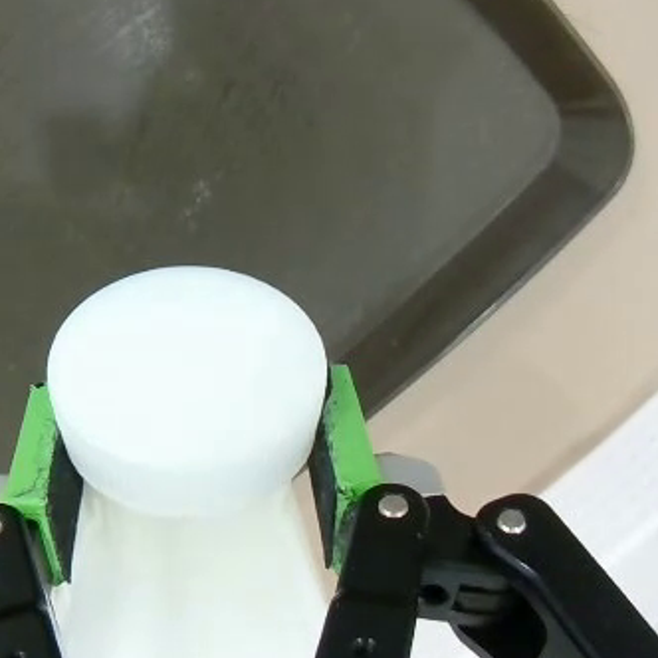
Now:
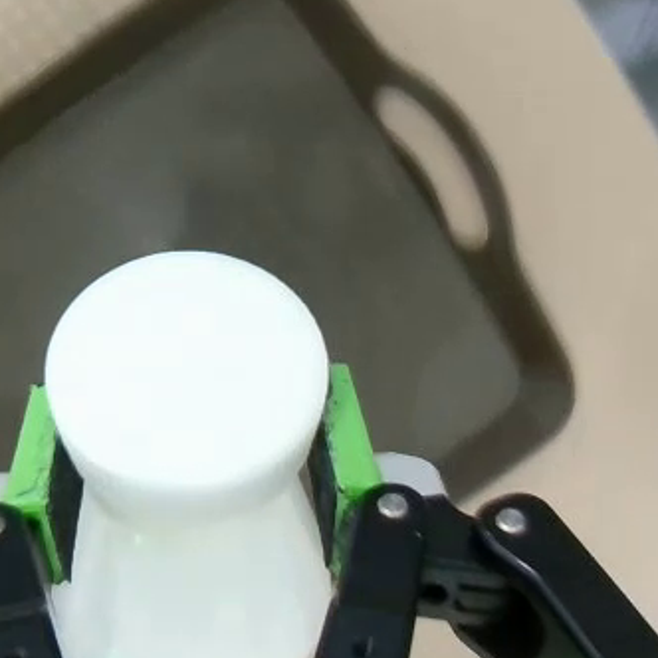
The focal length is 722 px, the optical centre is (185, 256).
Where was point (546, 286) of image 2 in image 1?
[570, 1]
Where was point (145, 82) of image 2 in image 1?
out of view
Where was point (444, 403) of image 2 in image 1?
[472, 168]
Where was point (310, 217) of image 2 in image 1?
out of view
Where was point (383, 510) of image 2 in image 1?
on the gripper
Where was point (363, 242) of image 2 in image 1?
out of view
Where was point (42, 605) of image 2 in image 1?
on the gripper
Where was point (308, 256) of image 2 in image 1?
[257, 22]
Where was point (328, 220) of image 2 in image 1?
out of view
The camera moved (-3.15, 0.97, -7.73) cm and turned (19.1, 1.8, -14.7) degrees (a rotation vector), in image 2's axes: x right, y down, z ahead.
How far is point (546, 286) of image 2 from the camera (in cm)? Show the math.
Same point in image 1: (570, 1)
Lens distortion: too large to triangulate
Estimated depth ≈ 34.4 cm
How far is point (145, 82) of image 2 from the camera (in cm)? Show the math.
Same point in image 1: out of view, so can't triangulate
Estimated depth ≈ 35.5 cm
